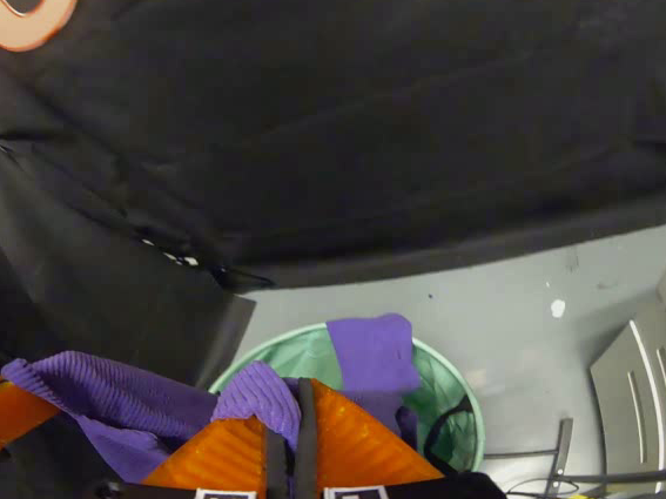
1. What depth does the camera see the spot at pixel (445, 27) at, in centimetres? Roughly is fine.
56 centimetres.
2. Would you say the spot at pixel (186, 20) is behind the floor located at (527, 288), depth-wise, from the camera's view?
No.
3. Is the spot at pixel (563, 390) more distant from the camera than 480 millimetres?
Yes.
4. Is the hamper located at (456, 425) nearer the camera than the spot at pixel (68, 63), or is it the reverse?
The hamper located at (456, 425).
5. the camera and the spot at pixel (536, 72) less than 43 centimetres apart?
No.
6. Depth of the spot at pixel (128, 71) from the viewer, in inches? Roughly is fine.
23 inches.
